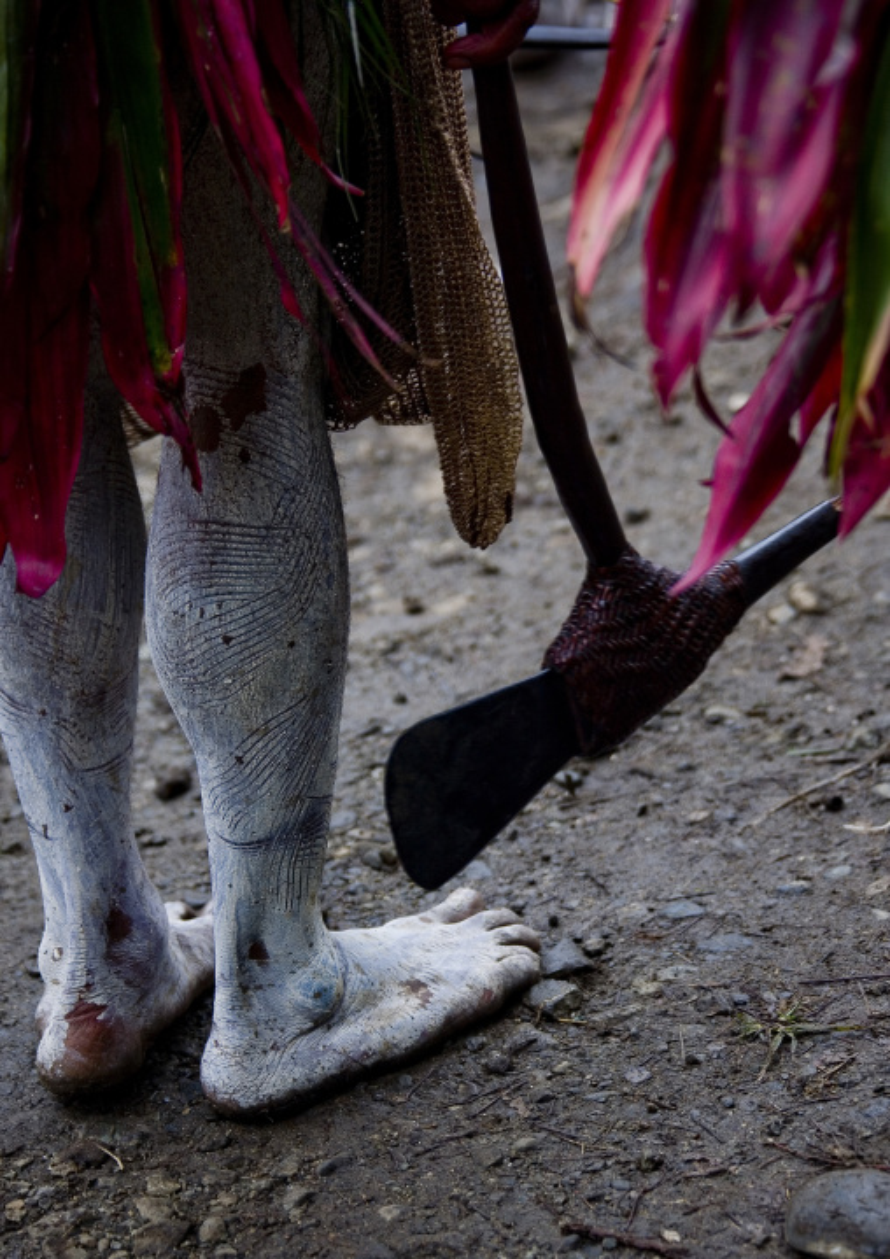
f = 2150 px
(1) What distance separates the axe from the camera? Answer in a sentence.
Solution: The axe appears at a camera distance of 1.46 m.
(2) What would you say the width of the axe is? Answer in a sentence.
Solution: The axe has a width of 0.31 m.
(3) To pick up the wooden axe handle at (x=540, y=321), how wide is it across? Answer in a sentence.
Solution: Width-wise, the wooden axe handle at (x=540, y=321) comes in at 0.03 m.
(4) Checking: how far is the wooden axe handle at (x=540, y=321) from the axe at (x=617, y=589)? Answer in a sentence.
Solution: A straight line from the wooden axe handle at (x=540, y=321) to the axe at (x=617, y=589) would be 0.20 m long.
